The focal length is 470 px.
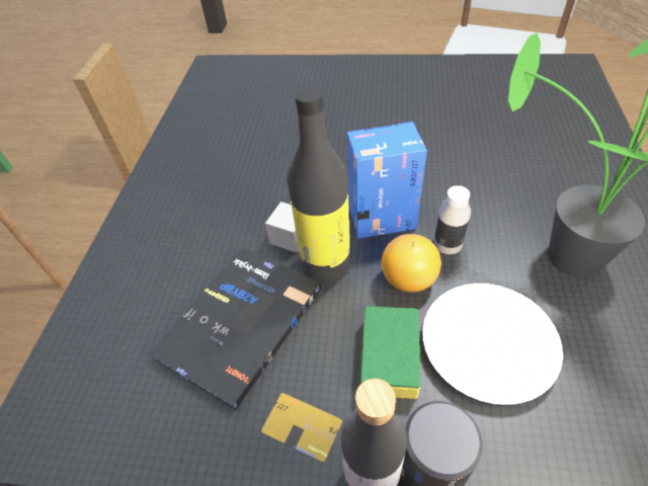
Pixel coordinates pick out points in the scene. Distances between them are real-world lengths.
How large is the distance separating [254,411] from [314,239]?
233 millimetres

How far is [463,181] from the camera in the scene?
83.5 cm

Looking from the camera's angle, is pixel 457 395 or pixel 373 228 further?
pixel 373 228

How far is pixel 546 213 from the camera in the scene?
2.541ft

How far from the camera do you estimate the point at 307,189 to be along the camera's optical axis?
1.860 feet

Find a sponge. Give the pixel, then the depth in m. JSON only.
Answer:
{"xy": [392, 348], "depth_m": 0.594}

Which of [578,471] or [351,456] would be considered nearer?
[351,456]

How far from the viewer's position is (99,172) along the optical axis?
224.3 cm

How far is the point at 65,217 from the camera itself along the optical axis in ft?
6.758

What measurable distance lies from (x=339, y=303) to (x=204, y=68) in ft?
2.495

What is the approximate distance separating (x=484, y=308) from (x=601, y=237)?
175 millimetres

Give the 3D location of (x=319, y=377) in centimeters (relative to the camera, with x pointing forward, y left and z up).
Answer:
(61.6, 0.6, -17.6)

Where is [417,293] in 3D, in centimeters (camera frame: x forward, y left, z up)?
(69.0, -13.8, -7.4)

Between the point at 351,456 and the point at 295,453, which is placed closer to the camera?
the point at 351,456

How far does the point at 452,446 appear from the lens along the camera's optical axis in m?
0.446

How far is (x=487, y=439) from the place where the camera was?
21.74 inches

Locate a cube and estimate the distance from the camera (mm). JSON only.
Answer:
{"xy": [282, 228], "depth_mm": 722}

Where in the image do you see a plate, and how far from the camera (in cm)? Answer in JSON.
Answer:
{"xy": [492, 343], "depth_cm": 62.6}

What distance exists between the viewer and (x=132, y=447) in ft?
1.880

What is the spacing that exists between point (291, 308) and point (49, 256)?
1.648 metres

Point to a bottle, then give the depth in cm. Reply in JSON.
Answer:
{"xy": [453, 221], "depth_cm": 67.6}
